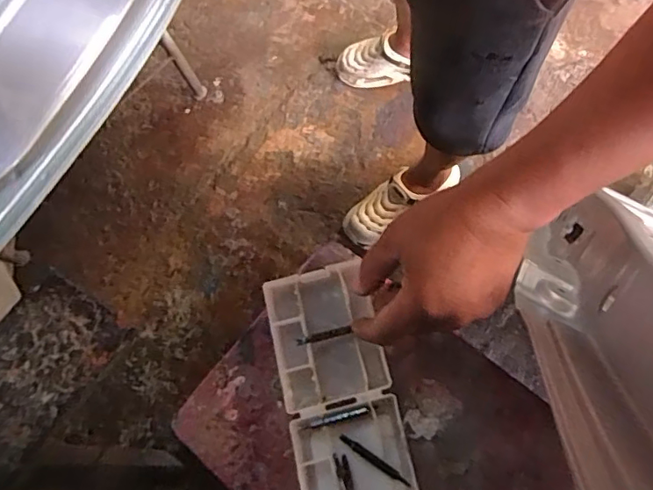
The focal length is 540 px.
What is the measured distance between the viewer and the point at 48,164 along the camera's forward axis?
555 mm

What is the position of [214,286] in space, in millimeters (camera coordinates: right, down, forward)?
(-244, 89, 1252)

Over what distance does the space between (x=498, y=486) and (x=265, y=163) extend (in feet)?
3.290

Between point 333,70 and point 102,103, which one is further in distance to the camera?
point 333,70

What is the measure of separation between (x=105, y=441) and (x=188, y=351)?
228 mm

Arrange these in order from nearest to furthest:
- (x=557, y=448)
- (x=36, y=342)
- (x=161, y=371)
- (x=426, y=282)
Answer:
(x=426, y=282) → (x=557, y=448) → (x=36, y=342) → (x=161, y=371)

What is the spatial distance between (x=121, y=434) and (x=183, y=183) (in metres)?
0.553

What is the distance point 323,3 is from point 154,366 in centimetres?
97.7

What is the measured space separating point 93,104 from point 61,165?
2.76 inches

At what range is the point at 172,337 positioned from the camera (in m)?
1.229

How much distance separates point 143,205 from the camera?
1313mm

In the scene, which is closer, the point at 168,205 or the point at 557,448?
the point at 557,448

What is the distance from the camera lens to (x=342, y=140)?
130.6 centimetres

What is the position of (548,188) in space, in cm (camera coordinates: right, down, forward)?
(14.4, -3.7, 33.3)

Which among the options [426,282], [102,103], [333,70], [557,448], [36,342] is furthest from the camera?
[333,70]

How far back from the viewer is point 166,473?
116.5 centimetres

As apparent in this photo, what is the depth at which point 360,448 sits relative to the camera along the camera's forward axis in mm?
438

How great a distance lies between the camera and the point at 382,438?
43.4 centimetres

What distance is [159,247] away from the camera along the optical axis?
1.277m

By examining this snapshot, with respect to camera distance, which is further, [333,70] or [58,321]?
[333,70]

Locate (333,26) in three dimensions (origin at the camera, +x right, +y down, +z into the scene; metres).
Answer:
(0.020, -0.574, 1.380)

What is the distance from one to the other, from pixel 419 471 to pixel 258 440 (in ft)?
0.428

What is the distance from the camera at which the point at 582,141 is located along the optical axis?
315 mm
